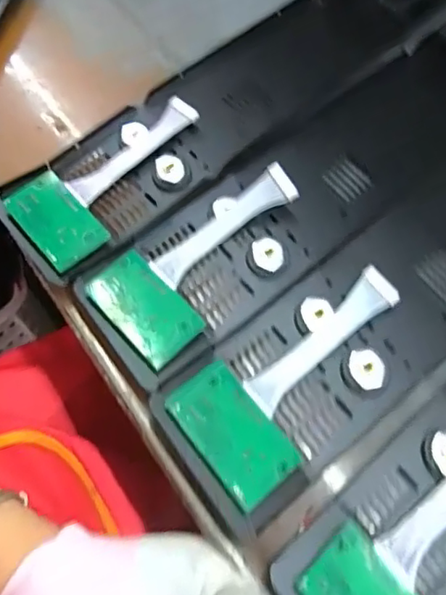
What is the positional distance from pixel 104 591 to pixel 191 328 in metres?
0.162

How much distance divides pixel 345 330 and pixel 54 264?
203 millimetres

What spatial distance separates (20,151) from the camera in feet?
1.607

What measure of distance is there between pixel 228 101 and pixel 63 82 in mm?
162

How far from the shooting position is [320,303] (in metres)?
0.400

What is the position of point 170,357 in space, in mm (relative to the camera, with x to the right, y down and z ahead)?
(-34, 35, 386)

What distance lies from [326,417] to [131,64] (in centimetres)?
34.9

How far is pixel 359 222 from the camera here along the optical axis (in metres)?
0.432

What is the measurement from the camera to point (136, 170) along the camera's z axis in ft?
1.446

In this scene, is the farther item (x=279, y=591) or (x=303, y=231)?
(x=303, y=231)

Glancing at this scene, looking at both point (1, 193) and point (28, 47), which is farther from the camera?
point (28, 47)

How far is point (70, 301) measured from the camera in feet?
1.342

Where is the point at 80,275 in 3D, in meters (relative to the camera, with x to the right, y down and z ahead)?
(-0.100, -0.018, 0.406)

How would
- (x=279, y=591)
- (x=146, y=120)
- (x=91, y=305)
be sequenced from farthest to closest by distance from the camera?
1. (x=146, y=120)
2. (x=91, y=305)
3. (x=279, y=591)

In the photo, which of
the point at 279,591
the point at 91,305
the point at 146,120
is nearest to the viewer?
the point at 279,591

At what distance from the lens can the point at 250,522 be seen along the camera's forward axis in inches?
13.93

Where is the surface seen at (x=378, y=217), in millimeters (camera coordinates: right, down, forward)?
(116, -62, 434)

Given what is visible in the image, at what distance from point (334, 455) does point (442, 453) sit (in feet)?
0.202

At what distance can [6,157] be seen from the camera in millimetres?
488

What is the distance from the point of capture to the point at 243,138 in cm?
45.4

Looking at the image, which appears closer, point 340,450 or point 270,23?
point 340,450

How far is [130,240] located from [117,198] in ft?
0.138

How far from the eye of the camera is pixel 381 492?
0.366 m
